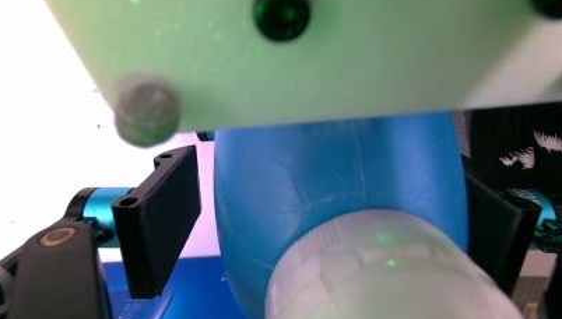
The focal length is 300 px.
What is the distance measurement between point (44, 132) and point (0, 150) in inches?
1.95

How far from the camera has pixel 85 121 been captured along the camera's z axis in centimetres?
27.5

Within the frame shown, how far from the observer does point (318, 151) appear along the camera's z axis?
6.3 centimetres

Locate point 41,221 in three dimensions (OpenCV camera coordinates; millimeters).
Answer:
(-248, 65, 312)

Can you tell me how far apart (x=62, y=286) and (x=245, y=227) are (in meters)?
0.04

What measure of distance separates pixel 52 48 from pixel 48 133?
78 millimetres

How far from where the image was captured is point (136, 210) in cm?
7.3

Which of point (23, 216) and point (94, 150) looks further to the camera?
point (23, 216)

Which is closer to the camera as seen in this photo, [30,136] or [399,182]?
[399,182]

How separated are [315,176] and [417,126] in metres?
0.02

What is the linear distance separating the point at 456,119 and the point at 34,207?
486 millimetres

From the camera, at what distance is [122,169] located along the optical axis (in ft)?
0.95

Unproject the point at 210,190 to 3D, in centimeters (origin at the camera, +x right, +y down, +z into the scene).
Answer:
(-6.9, 3.1, 29.7)

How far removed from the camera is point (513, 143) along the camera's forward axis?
0.35 metres

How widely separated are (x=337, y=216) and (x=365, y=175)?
1.0 cm

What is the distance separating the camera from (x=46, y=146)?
28.4 centimetres

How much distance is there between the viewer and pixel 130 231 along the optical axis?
75 millimetres

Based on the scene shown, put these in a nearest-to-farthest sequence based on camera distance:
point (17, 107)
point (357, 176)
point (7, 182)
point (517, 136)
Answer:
point (357, 176) < point (17, 107) < point (7, 182) < point (517, 136)

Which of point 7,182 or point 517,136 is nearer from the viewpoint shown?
point 7,182

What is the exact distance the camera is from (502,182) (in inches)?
14.85

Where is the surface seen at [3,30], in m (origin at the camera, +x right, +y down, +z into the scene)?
(-0.229, -0.107, 0.249)

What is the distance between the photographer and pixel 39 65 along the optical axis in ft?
0.85

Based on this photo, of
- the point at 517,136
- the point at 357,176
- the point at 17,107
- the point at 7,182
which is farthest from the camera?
the point at 517,136
